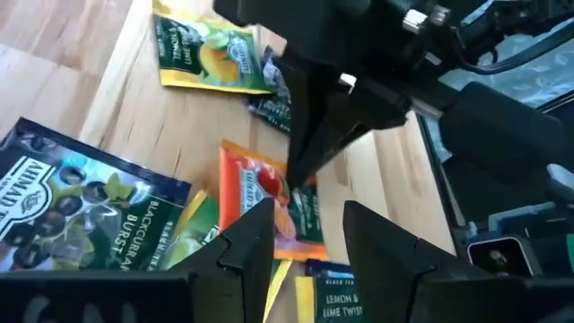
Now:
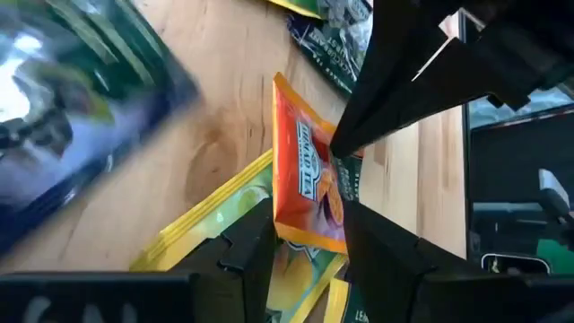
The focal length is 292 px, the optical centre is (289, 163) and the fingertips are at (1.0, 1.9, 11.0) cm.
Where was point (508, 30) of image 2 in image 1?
[366, 79]
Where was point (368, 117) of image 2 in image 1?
[303, 151]
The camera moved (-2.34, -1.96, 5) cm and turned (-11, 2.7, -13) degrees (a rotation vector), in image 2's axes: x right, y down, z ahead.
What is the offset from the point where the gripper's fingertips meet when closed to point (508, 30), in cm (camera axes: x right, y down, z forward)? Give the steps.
Same point in image 1: (366, 79)
Lens distortion: small
Corrected for the turn = (366, 79) rotated by (11, -2.7, 13) degrees = (381, 36)
Disparity in x = 381 - 508 = -127 px
Pixels from centre = 381 - 289 = 92 px
Depth = (focal length * move right - pixels from centre * move ahead) / disparity = (292 * (-2.34) - 92 * 5) / (-127) = (-683.28 - 460) / (-127) = -1143.28 / (-127) = 9.0 cm
Right of the camera = (x - centre x) * depth / focal length = (508 - 289) * 9.0 / 292 = 6.8 cm
Down from the camera = (y - centre y) * depth / focal length = (30 - 163) * 9.0 / 292 = -4.1 cm
From the fingertips = (right, down, depth) - fingertips = (6.8, -4.1, 9.0) - (1.0, 1.9, 11.0) = (5.8, -6.0, -2.0) cm
Is that point where the fingertips would close? no
